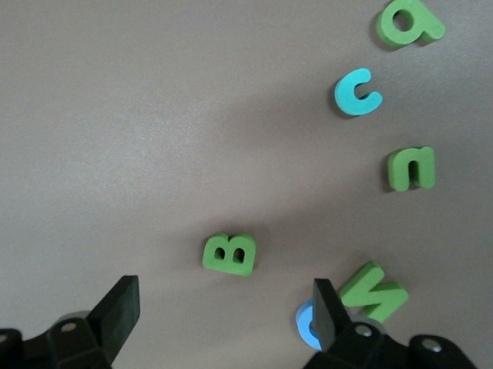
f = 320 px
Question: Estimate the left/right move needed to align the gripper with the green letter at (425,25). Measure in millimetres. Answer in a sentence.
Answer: The left/right gap between the gripper fingers and the green letter at (425,25) measures 107 millimetres right.

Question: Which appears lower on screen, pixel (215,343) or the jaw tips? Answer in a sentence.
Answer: In the photo, pixel (215,343) appears lower than the jaw tips.

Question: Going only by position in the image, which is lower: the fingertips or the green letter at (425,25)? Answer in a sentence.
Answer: In the image, the fingertips appear lower than the green letter at (425,25).

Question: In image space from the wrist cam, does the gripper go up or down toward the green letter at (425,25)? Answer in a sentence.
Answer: In the wrist camera frame, the gripper points at the green letter at (425,25) by going up.

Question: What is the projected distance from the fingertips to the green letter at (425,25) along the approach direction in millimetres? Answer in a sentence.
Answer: Projected onto the approach axis, the distance from the fingertips to the green letter at (425,25) comes to 19 millimetres.

